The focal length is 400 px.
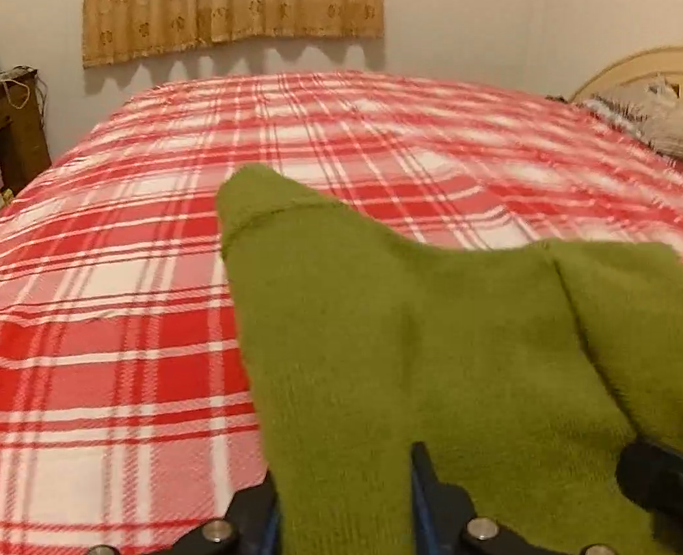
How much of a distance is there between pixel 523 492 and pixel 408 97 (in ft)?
2.869

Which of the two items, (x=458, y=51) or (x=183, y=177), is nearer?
(x=183, y=177)

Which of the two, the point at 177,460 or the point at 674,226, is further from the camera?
the point at 674,226

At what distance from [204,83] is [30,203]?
770 millimetres

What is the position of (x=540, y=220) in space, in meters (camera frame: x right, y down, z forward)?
(0.202, -0.066, 0.372)

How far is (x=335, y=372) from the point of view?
0.357 feet

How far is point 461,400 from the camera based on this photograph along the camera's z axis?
0.125 metres

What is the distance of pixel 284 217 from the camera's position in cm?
15.2

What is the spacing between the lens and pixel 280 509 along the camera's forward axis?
81 millimetres

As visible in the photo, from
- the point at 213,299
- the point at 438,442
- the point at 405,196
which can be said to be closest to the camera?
the point at 438,442

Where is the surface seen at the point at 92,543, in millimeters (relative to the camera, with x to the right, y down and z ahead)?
(-105, 103, 112)

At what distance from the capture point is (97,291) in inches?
9.50

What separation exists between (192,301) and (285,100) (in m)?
0.617

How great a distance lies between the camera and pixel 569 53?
159.4cm

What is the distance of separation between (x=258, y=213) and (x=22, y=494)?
173 millimetres

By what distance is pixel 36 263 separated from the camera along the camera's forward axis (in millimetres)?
267

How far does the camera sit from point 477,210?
364mm

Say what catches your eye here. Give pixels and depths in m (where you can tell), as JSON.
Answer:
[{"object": "pillow", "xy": [666, 124]}, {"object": "small green knit garment", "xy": [425, 352]}, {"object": "red plaid bed", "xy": [67, 332], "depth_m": 0.208}]
